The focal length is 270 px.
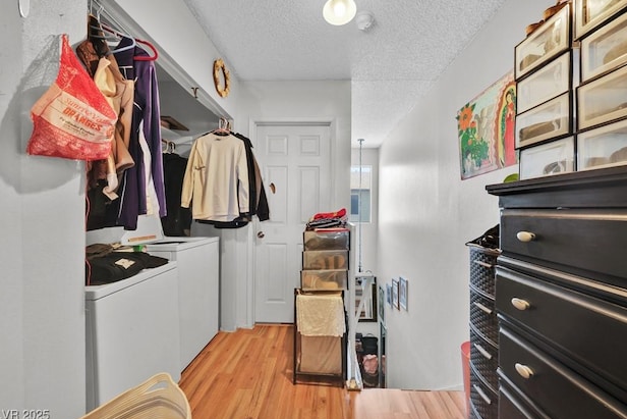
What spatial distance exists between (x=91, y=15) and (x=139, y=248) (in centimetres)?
119

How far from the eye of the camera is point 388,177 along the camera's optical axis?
492 centimetres

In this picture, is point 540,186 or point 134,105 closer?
point 540,186

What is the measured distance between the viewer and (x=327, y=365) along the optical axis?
187 cm

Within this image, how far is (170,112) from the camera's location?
267 cm

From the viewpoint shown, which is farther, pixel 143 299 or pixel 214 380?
pixel 214 380

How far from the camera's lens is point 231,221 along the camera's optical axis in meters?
2.35

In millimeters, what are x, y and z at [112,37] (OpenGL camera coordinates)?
(-925, 793, -1280)

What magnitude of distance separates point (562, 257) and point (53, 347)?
1.49 meters

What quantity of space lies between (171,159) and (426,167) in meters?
2.58

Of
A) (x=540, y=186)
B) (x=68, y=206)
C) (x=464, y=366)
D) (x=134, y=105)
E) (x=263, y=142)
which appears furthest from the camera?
(x=263, y=142)

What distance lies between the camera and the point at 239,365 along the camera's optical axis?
208cm

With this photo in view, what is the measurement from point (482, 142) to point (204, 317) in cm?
250

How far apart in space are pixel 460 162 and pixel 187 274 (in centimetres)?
227

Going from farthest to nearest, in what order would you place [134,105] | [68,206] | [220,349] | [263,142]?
[263,142]
[220,349]
[134,105]
[68,206]

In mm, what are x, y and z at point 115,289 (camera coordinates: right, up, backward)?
(-823, -331, -1157)

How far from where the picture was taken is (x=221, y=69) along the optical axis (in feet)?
7.83

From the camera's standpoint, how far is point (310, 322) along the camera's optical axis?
72.4 inches

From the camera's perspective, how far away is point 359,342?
5.41 m

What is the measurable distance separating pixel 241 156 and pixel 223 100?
1.90 feet

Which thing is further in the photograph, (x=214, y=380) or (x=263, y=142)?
(x=263, y=142)

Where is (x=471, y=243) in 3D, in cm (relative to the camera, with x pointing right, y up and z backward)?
(74, -16, -127)

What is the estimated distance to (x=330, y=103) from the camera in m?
2.84
